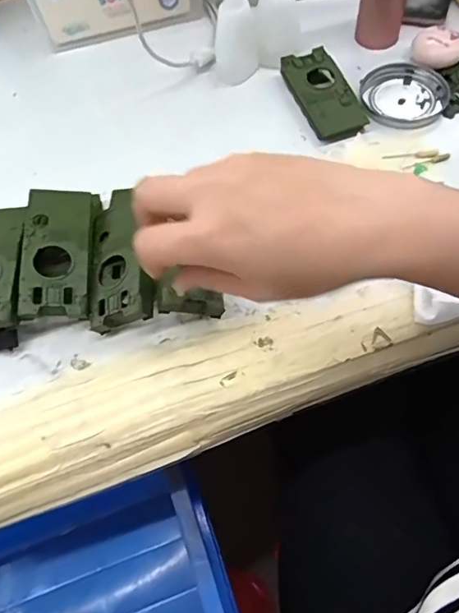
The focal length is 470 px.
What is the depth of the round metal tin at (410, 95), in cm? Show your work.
Opposite edges: (359, 95), (450, 95)
Actual size ≈ 8.5 cm
Size in pixels = 450 − 359 = 91 px
Distance from the camera = focal length × actual size ÷ size in pixels = 470 × 8.5 ÷ 91 = 43.9 cm
